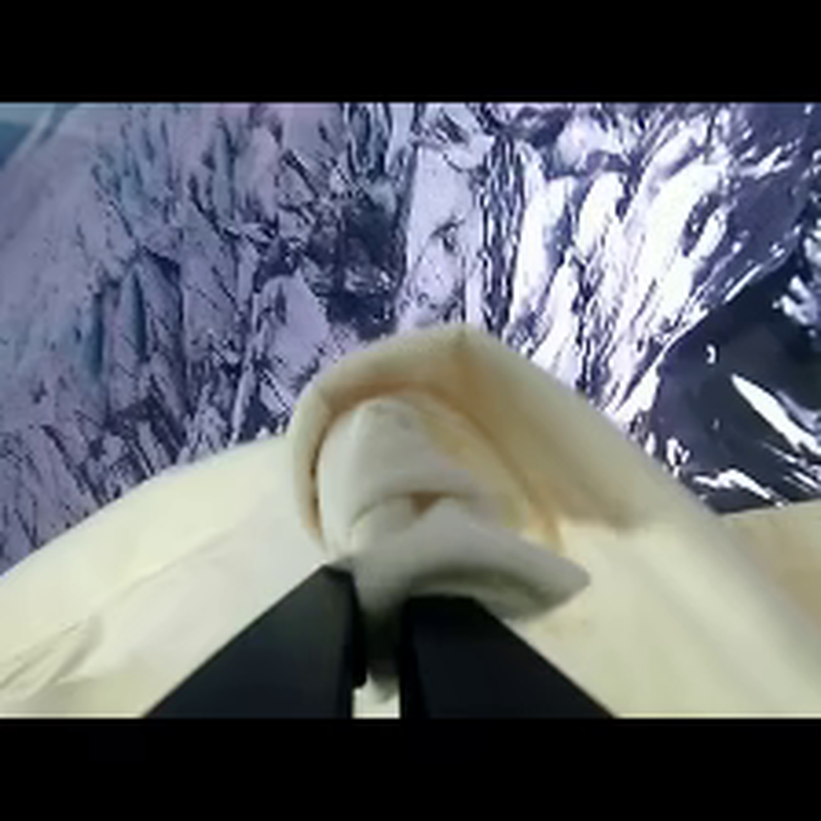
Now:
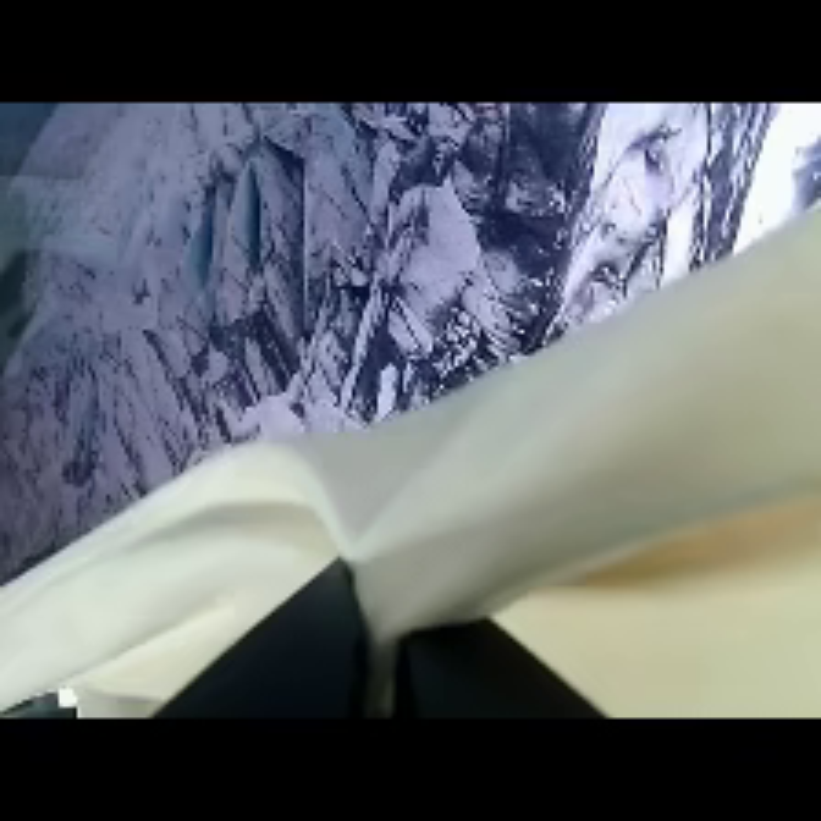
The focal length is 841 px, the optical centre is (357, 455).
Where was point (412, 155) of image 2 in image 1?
[269, 254]
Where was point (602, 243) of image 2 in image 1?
[419, 310]
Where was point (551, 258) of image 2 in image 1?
[382, 325]
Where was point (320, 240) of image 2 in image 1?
[198, 329]
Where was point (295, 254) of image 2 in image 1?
[177, 344]
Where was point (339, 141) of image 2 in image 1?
[208, 246]
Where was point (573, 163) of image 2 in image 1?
[391, 250]
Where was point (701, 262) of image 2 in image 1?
[490, 317]
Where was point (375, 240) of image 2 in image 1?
[243, 324]
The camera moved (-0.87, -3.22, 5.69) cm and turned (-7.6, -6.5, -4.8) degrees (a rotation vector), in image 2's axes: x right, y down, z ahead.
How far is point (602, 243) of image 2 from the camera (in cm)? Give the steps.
Match in image 1: (419, 310)
Lens distortion: small
With the camera's turn undone = (419, 310) rotated by (7.6, 6.5, 4.8) degrees = (537, 199)
Disparity in x = 537 - 602 = -65 px
Pixels from centre = 537 - 357 = 180 px
Depth = (focal length · move right - pixels from centre · move ahead) / disparity = (841 · (-0.87) - 180 · 5.69) / (-65) = (-731.67 - 1024.2) / (-65) = -1755.87 / (-65) = 27.0 cm
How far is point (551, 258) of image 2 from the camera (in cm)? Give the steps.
Match in image 1: (382, 325)
Lens distortion: small
With the camera's turn undone = (382, 325) rotated by (7.6, 6.5, 4.8) degrees = (497, 212)
Disparity in x = 497 - 551 = -54 px
Pixels from centre = 497 - 357 = 140 px
Depth = (focal length · move right - pixels from centre · move ahead) / disparity = (841 · (-0.87) - 140 · 5.69) / (-54) = (-731.67 - 796.6) / (-54) = -1528.27 / (-54) = 28.3 cm
